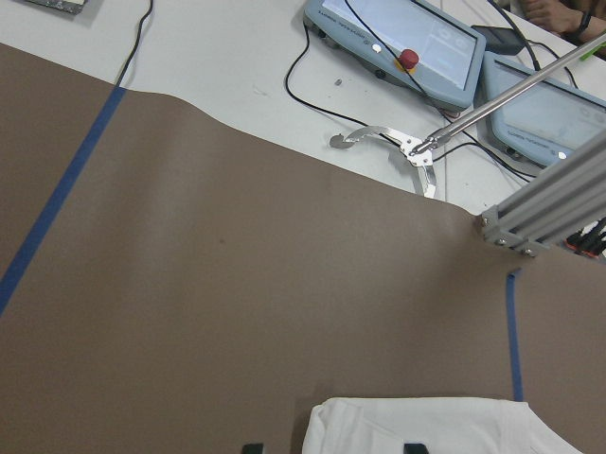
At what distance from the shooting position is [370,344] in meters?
0.35

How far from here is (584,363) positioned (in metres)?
0.42

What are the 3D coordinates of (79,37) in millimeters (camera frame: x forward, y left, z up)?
(522, 267, 229)

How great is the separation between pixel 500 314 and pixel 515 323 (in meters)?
0.02

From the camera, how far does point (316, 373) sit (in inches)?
12.62

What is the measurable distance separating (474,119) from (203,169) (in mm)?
462

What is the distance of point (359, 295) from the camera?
365 millimetres

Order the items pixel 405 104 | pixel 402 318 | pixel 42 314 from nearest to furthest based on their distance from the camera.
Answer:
1. pixel 42 314
2. pixel 402 318
3. pixel 405 104

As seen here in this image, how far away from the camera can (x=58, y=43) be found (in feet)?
1.67

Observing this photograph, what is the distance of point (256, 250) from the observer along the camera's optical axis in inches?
13.84

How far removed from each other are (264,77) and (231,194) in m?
0.29

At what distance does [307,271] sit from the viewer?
1.176 feet

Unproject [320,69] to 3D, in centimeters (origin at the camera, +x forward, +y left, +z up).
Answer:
(64.8, -2.5, 23.6)

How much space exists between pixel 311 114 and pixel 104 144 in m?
0.31

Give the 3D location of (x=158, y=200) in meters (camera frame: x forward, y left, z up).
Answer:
(0.342, 0.112, 0.023)

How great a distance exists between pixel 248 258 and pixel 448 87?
0.50m

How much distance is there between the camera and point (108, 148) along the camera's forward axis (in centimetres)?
34.7

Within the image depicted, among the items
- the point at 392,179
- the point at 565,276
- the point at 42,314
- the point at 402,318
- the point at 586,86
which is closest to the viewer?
the point at 42,314

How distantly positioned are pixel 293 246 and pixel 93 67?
0.34 m

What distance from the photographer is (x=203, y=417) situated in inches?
11.04

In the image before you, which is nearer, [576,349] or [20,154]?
[20,154]

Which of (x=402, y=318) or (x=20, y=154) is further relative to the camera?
(x=402, y=318)

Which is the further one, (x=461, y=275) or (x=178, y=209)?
(x=461, y=275)
